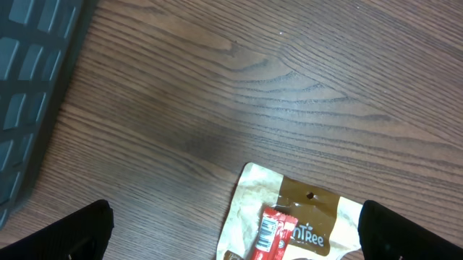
How far laterally do the gripper fingers have to travel to be aligned with the brown snack pouch at pixel <327, 213> in cm? Digits only. Count right as positive.
Answer:
10.4
the depth at the brown snack pouch at pixel <327, 213> in cm? Digits only.
Answer:
25.6
to reach the red wrapper the gripper should move how much each direction in its frame
Use cm. Digits only. Count right and down and forward as positive.
Answer:
(4.6, 11.1, 9.6)
